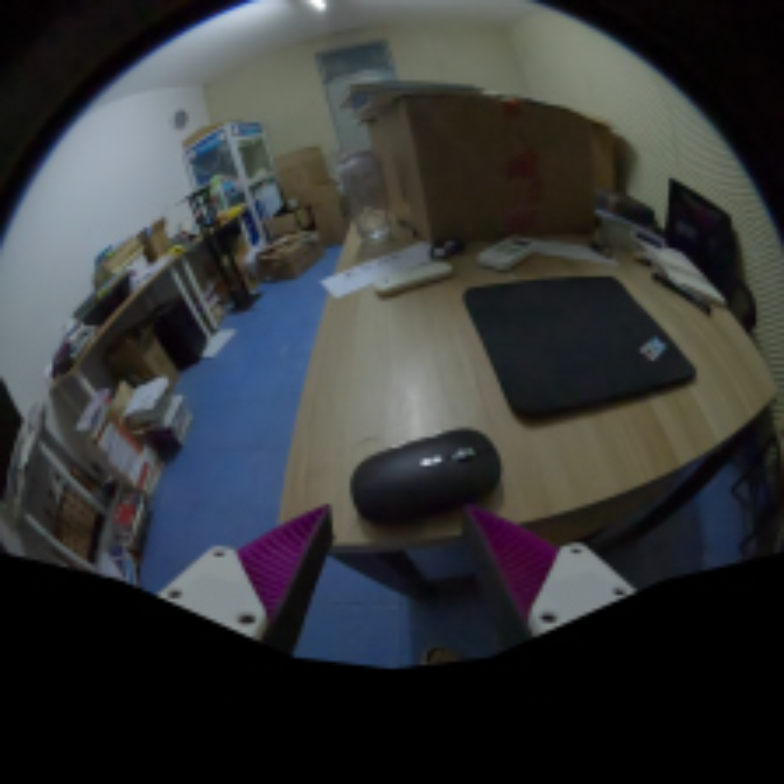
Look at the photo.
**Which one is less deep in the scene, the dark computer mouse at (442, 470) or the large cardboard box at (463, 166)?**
dark computer mouse

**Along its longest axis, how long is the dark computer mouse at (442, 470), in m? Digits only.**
0.101

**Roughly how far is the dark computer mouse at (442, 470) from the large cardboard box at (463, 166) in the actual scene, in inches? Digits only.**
19.5

